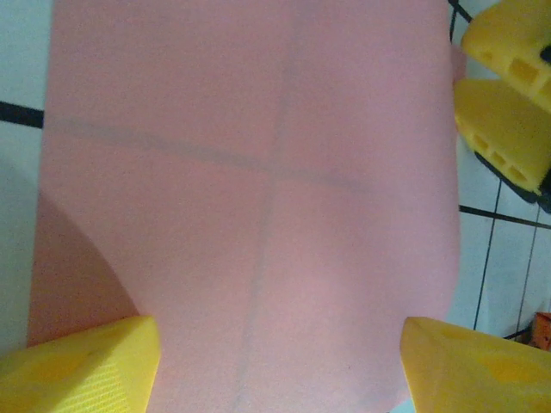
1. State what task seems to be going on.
Possibly handling a thin, flat sheet
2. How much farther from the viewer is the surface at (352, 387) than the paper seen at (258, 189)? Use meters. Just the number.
0.047
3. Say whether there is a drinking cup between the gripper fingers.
No, there is no drinking cup between the gripper fingers.
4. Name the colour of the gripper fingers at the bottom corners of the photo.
The gripper fingers are yellow.
